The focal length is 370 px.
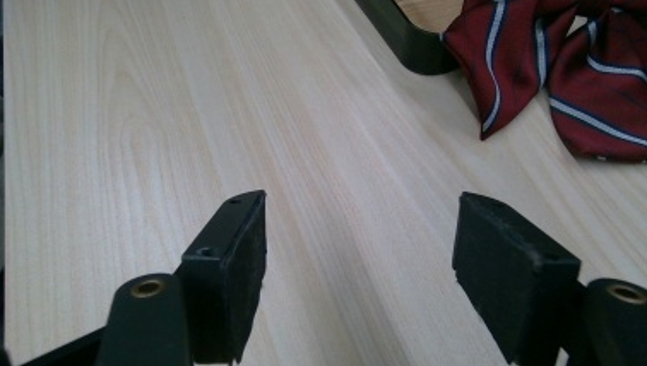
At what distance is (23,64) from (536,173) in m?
0.32

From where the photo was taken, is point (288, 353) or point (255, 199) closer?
point (255, 199)

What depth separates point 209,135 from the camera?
0.680 ft

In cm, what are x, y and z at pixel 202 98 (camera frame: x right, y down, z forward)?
(-7.1, -5.0, 22.1)

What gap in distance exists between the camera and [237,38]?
244mm

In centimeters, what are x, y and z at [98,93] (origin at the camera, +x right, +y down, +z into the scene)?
(-13.7, -5.5, 22.6)

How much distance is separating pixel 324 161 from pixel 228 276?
12.8cm

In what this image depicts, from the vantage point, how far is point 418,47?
0.686 feet

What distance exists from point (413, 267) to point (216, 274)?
0.379 feet

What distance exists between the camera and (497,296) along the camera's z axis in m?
0.08

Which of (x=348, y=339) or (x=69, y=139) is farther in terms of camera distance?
(x=69, y=139)

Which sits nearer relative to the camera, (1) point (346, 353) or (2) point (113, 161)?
(1) point (346, 353)

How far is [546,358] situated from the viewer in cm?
7.3

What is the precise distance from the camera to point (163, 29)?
0.25m

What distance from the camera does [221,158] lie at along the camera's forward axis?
0.656ft

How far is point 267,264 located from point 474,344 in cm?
9.4

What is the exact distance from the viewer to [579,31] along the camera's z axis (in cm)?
20.1

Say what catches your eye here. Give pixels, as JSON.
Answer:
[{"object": "striped tie", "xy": [579, 62]}]
